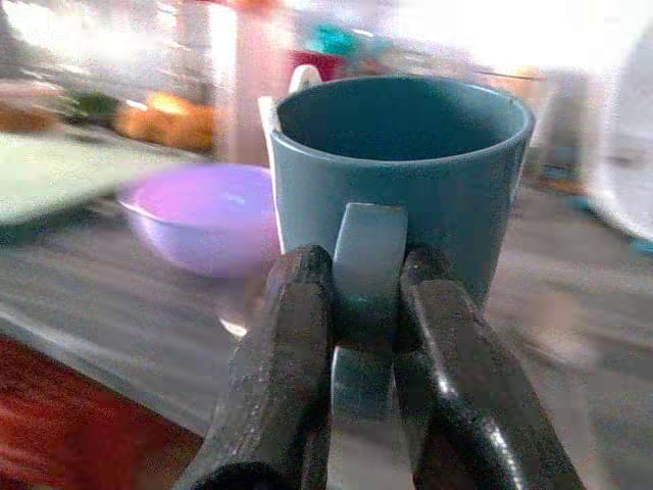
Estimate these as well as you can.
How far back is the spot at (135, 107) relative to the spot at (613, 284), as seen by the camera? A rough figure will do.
About 28 cm
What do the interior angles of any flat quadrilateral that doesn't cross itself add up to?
360 degrees
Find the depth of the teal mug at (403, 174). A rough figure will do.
About 9 cm
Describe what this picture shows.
A gripper with two black fingers is at the handle of a blue-green mug above a grey counter, with a purple bowl and other blurred items in the background.
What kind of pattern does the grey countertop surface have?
It has a streaky look, with lighter and darker grey bands blurred together.
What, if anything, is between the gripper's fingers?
The gripper's two fingers are on either side of the handle of a blue-green mug.
